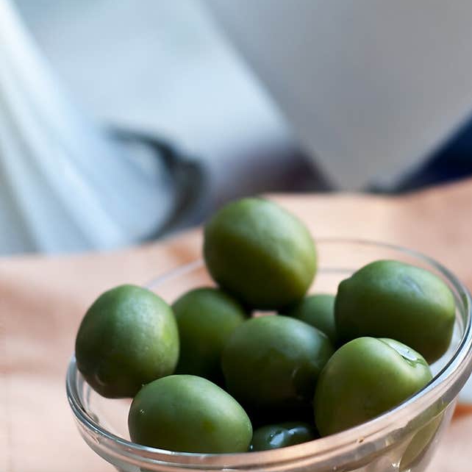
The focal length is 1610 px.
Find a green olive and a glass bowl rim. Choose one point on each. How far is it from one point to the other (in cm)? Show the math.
Green olive: at (189, 417), depth: about 36.3 cm
Glass bowl rim: at (315, 446), depth: about 35.3 cm
Offset in the image plane: about 2.9 cm
Depth offset = 36.3 - 35.3 = 1.0 cm
Straight-line distance = sqrt(offset in the image plane^2 + depth offset^2) = sqrt(2.9^2 + 1.0^2) = 3.1 cm
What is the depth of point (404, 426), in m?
0.363
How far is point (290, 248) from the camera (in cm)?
41.5
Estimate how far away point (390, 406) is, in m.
0.363
